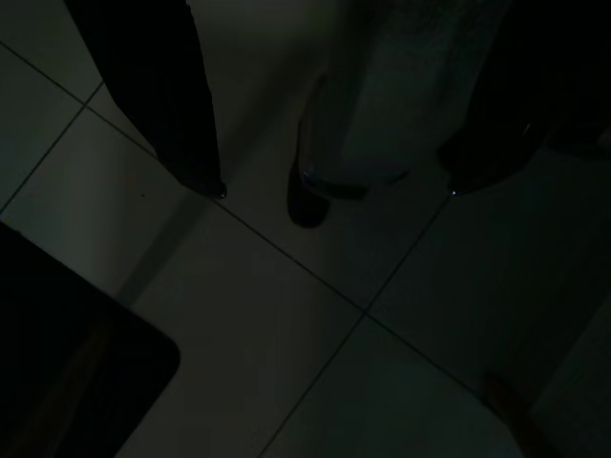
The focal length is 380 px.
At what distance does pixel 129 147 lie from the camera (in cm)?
61.7

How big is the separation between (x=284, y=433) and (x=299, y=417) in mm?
39

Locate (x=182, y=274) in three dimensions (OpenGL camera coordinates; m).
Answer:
(-0.201, -0.065, -0.625)

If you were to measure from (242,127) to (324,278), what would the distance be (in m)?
0.282

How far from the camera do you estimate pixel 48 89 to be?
60.8 cm

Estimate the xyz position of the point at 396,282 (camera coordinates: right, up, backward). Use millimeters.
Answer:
(155, -81, -645)

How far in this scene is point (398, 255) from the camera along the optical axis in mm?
643

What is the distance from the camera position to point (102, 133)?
0.615 metres

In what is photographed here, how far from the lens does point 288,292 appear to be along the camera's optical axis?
63.6 cm

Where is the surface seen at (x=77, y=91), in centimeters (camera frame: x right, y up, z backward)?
(-36.7, 23.3, -61.0)

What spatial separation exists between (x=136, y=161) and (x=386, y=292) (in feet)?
1.531

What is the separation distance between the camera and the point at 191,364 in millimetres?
633

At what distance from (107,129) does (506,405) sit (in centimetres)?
77.0

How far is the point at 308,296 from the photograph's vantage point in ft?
2.094

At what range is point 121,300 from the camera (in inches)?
24.39

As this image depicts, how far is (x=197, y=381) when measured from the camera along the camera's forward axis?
2.084 feet

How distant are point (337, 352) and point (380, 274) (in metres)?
0.152

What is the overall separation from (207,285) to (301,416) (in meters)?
0.275
